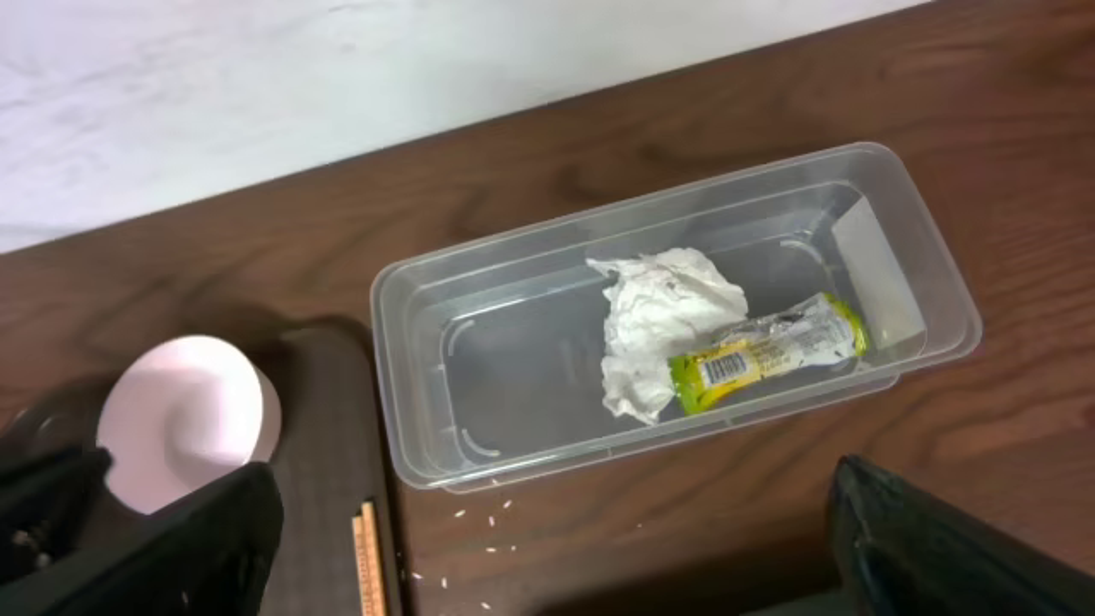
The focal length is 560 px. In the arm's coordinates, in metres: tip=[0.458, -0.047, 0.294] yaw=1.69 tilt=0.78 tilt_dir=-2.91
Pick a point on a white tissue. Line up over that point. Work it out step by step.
White tissue: at (674, 302)
Spot straight below the gripper: (595, 508)
Error right in the picture ≈ 0.058 m
Error up in the picture ≈ 0.133 m
Picture right, in the arm's axes = (cos(yaw), sin(yaw)) = (cos(1.69), sin(1.69)) = (-0.119, 0.993)
Picture up, in the arm's axes = (-sin(yaw), cos(yaw)) = (-0.993, -0.119)
Move = error right × picture right + error up × picture up = 0.058 × (-0.119, 0.993) + 0.133 × (-0.993, -0.119) = (-0.139, 0.042) m
New position = tip + move = (0.458, -0.047) + (-0.139, 0.042) = (0.319, -0.005) m
Distance to move = √((-0.139)² + 0.042²) = 0.145 m
Already lined up (within 0.02 m)? 0.145 ≥ 0.02, so no
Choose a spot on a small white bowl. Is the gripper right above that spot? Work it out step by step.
Small white bowl: at (192, 411)
Spot straight below the gripper: (595, 508)
Error right in the picture ≈ -0.298 m
Error up in the picture ≈ 0.066 m
Picture right, in the arm's axes = (cos(yaw), sin(yaw)) = (cos(1.69), sin(1.69)) = (-0.119, 0.993)
Picture up, in the arm's axes = (-sin(yaw), cos(yaw)) = (-0.993, -0.119)
Move = error right × picture right + error up × picture up = -0.298 × (-0.119, 0.993) + 0.066 × (-0.993, -0.119) = (-0.030, -0.304) m
New position = tip + move = (0.458, -0.047) + (-0.030, -0.304) = (0.428, -0.351) m
Distance to move = √((-0.030)² + (-0.304)²) = 0.305 m
Lined up (within 0.02 m)? 0.305 ≥ 0.02, so no
